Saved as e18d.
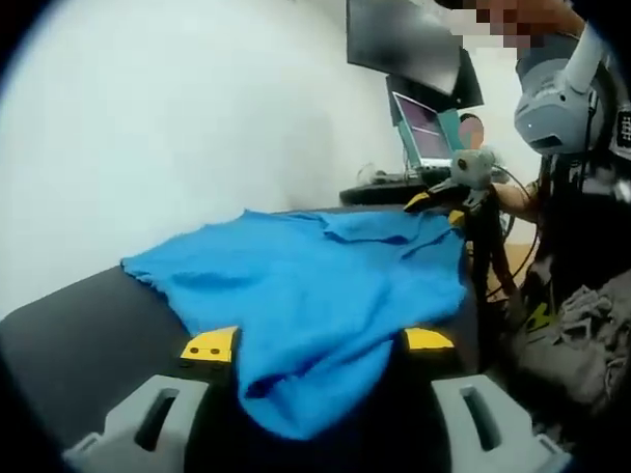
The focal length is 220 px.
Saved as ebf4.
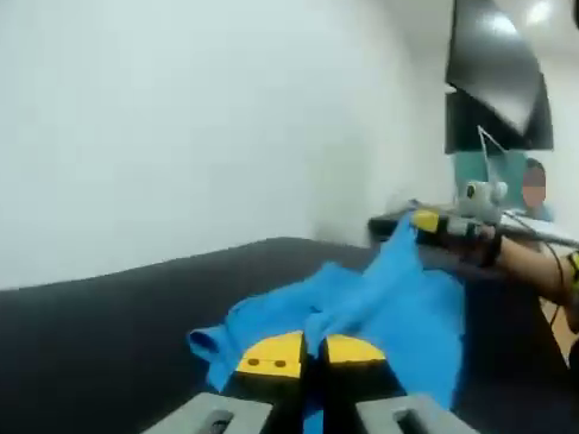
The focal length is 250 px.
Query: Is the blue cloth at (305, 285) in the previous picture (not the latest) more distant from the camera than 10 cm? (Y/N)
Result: Y.
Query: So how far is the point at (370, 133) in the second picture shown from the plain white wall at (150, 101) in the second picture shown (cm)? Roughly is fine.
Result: Estimated: 109 cm.
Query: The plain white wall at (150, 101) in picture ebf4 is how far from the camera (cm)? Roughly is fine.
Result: It's 43 cm away.
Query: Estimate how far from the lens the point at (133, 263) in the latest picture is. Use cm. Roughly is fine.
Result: Maybe 45 cm.
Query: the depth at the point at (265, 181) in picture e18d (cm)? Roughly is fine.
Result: 89 cm, roughly.
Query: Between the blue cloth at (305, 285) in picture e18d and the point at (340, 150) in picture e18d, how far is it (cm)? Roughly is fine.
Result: My estimate is 137 cm.
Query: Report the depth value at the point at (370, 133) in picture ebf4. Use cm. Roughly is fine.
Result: 122 cm, roughly.
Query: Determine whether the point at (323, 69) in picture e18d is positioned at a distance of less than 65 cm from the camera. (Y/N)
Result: N.
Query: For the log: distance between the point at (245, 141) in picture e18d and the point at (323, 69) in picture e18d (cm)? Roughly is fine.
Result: Looks like 91 cm.
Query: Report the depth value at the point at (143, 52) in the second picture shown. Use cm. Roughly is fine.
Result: I'd estimate 38 cm.
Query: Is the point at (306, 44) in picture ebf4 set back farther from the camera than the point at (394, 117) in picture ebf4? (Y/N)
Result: N.
